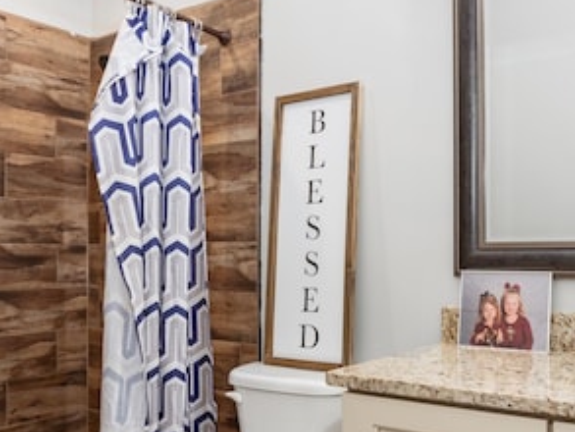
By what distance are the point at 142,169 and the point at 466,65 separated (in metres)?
1.04

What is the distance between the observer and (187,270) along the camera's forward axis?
2.16 metres

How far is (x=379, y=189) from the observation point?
6.64 feet

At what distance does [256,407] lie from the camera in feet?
6.15

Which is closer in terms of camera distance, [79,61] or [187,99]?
[187,99]

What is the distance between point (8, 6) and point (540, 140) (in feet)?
6.93

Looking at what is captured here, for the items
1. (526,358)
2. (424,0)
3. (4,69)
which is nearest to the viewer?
(526,358)

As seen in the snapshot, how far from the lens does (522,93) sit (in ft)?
5.64

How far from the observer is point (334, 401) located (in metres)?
1.74

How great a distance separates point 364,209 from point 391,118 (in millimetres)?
296

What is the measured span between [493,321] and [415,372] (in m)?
0.44

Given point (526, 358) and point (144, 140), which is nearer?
point (526, 358)

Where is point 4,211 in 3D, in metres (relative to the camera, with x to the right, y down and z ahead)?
(-1.04, 0.00, 2.68)

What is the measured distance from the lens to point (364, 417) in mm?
1352

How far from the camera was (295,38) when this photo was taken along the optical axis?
229 cm

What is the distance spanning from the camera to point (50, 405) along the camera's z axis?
275 cm

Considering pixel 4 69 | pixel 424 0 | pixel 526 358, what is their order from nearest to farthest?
1. pixel 526 358
2. pixel 424 0
3. pixel 4 69

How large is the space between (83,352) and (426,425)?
6.57 ft

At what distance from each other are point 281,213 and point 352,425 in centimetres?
99

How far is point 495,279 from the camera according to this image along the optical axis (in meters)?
1.71

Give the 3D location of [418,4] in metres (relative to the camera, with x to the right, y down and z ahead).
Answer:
(0.40, -0.63, 1.96)

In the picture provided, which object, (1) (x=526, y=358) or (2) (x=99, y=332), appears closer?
(1) (x=526, y=358)

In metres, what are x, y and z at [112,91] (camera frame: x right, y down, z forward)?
(-0.51, -0.37, 2.12)
